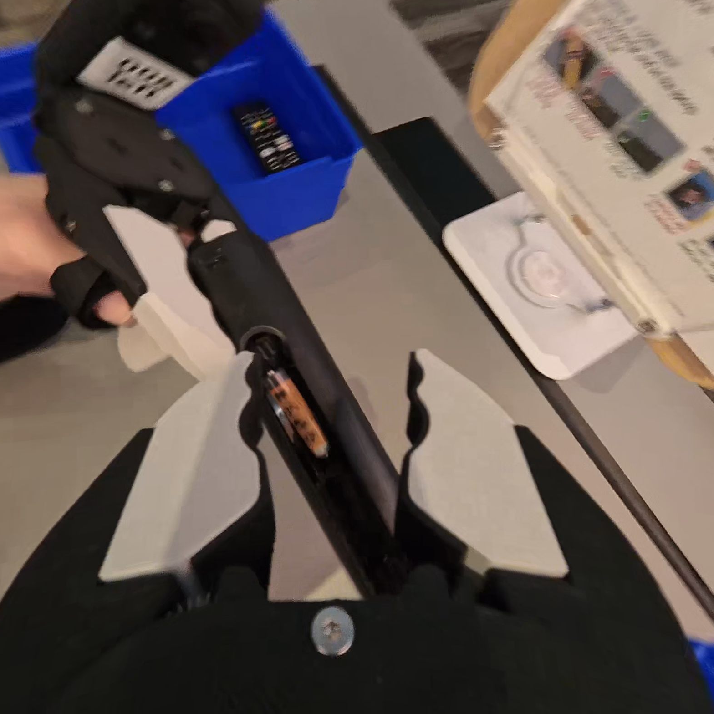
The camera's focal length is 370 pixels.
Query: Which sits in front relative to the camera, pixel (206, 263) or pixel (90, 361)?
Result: pixel (206, 263)
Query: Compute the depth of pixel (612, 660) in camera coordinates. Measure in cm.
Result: 5.0
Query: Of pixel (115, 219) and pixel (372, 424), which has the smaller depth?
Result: pixel (115, 219)
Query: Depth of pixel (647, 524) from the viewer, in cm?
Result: 37.6
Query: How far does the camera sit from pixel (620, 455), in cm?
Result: 39.9
